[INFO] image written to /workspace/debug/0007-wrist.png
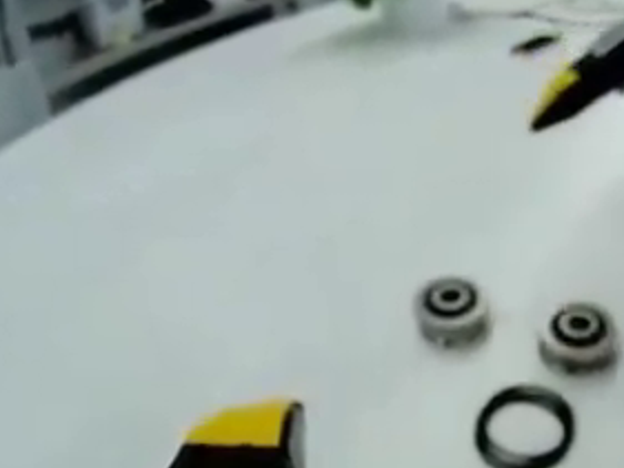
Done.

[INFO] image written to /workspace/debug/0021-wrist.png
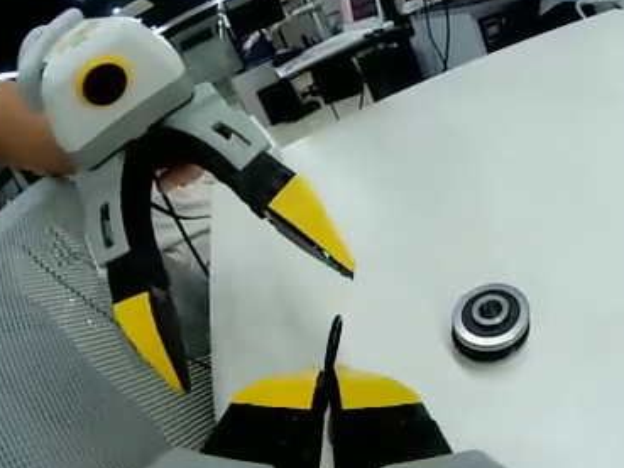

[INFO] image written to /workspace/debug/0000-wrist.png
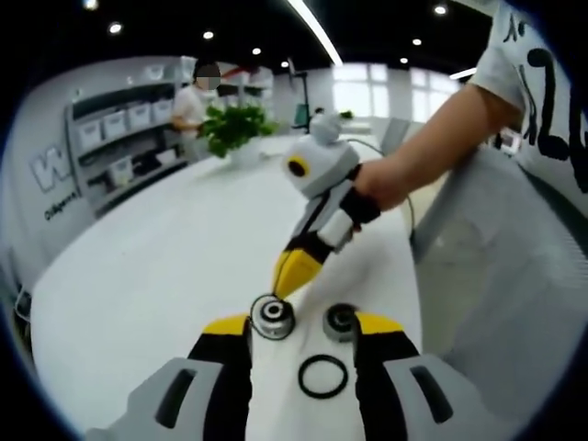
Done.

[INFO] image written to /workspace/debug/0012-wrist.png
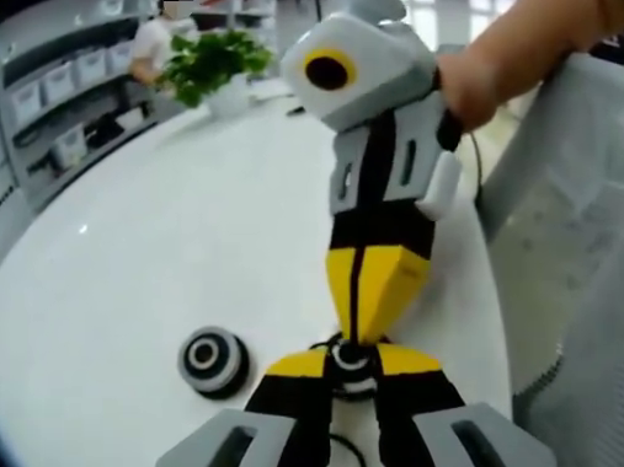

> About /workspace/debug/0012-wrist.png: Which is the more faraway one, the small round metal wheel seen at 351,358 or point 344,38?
small round metal wheel seen at 351,358
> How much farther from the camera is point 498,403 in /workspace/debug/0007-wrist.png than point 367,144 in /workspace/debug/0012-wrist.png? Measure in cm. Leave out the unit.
6.2
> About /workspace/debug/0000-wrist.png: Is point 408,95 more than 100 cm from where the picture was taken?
Yes.
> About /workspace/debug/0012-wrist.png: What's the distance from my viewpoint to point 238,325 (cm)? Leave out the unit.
16.5
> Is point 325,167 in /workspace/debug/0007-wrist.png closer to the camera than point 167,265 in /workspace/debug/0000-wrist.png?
No.
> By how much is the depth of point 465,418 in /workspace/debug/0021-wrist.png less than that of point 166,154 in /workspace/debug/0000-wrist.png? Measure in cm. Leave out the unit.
184.7
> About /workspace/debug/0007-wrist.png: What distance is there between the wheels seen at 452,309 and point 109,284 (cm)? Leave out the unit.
28.0
